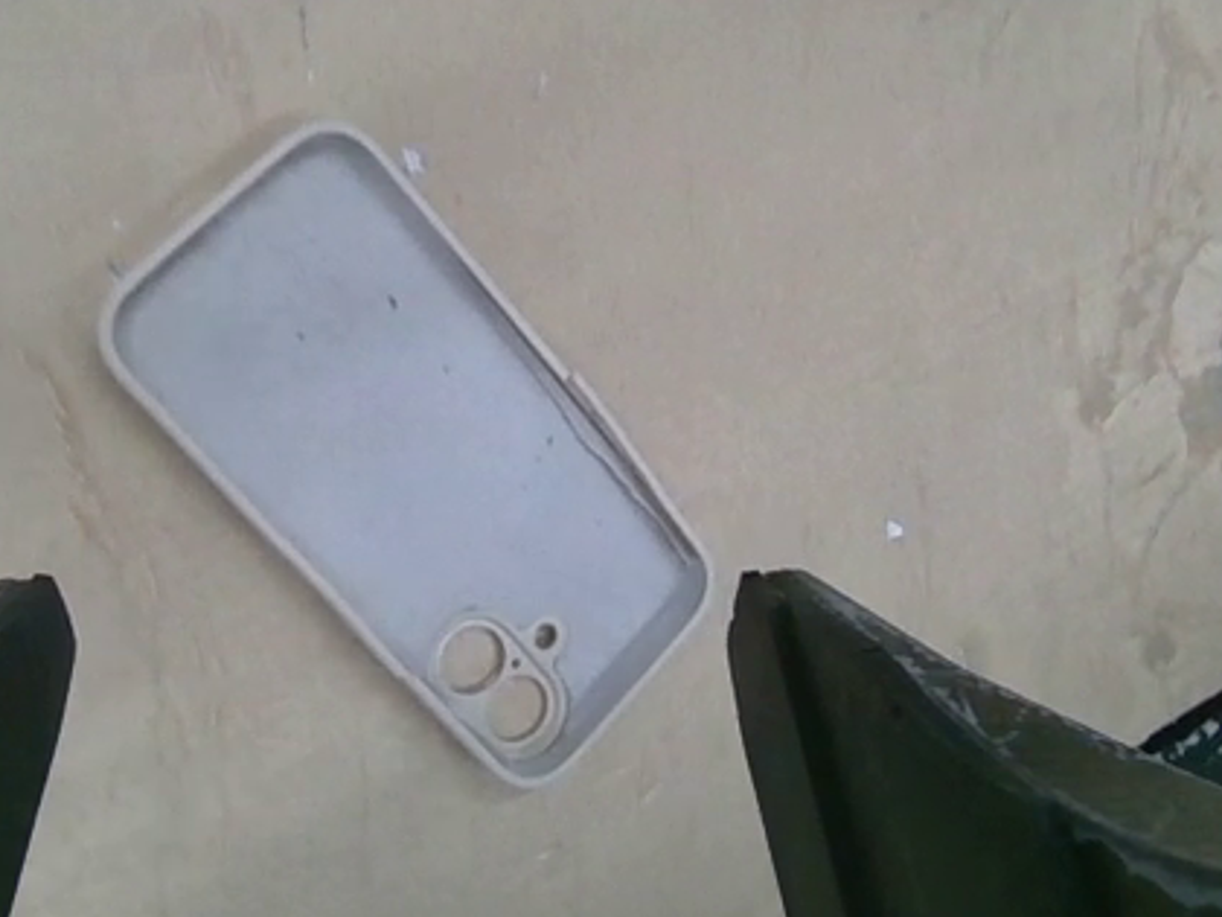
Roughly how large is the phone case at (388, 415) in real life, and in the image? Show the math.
Actual size ≈ 15.4 cm
Endpoints: (202, 214), (638, 686)
Size in pixels = √((638 − 202)² + (686 − 214)²) = 643 px
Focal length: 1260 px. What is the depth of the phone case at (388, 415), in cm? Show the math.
Distance from the camera = focal length × actual size / size in pixels = 1260 × 15.4 / 643 = 30.2 cm
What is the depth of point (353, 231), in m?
0.282
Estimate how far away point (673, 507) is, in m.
0.313
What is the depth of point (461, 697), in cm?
29.4
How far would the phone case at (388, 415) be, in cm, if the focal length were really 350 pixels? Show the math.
Distance from the camera = focal length × actual size / size in pixels = 350 × 15.4 / 643 = 8.4 cm
